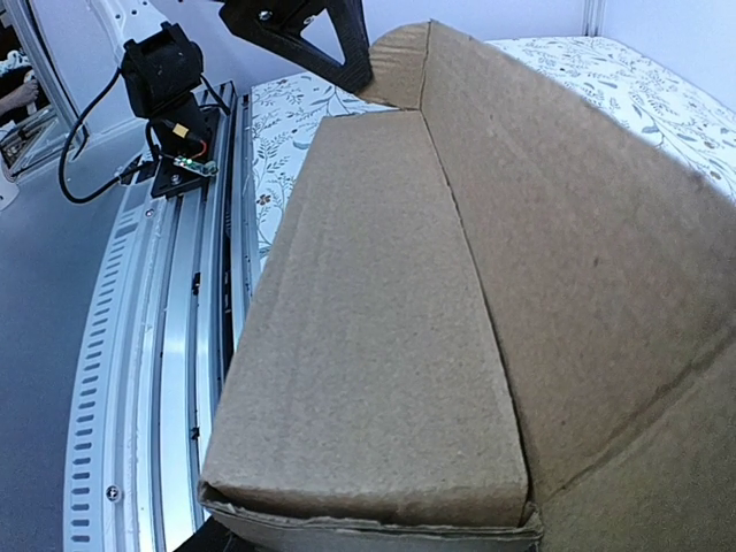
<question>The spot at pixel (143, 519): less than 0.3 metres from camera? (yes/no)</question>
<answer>yes</answer>
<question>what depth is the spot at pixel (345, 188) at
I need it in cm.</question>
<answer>around 11.5 centimetres</answer>
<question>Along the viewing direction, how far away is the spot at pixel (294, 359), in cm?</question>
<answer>around 6.6 centimetres</answer>
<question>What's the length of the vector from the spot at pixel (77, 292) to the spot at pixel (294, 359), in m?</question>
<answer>around 0.358 metres</answer>
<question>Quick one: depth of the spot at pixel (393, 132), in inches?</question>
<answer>around 5.9 inches</answer>
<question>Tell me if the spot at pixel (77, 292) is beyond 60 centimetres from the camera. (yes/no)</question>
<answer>no</answer>
